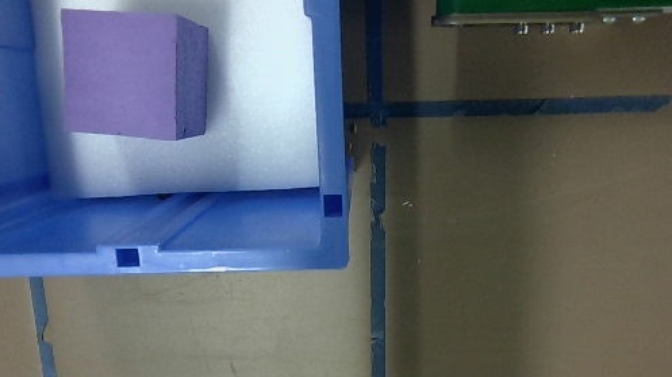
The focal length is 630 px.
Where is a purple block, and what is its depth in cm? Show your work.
Pixel: (127, 73)
Edges: (64, 72), (206, 77)
Size in pixels = √((206 − 64)² + (77 − 72)²) = 142 px
Real size ≈ 7.6 cm
Depth = focal length × real size ÷ size in pixels = 630 × 7.6 ÷ 142 = 33.7 cm
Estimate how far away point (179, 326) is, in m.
0.44
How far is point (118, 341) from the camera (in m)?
0.45
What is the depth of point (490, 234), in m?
0.41
